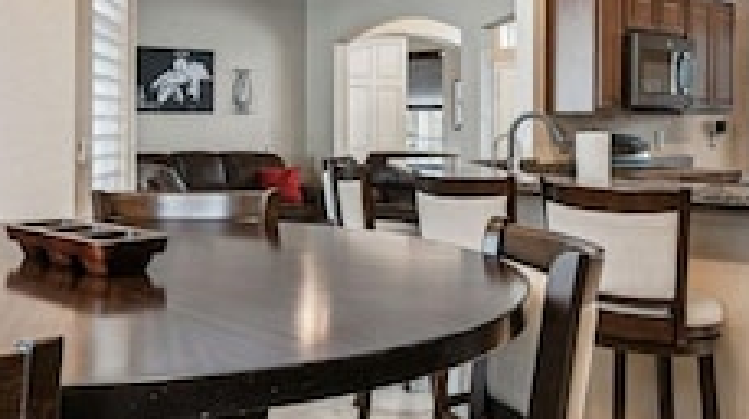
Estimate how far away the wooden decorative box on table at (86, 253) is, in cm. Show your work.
Opposite edges: (5, 234), (166, 246)
True size ~ 25.2 cm
Size in pixels = sqrt((166 - 5)**2 + (246 - 234)**2) = 161 px
Focal length ~ 940 px
Depth = focal length * true size / size in pixels = 940 * 25.2 / 161 = 147.1 cm
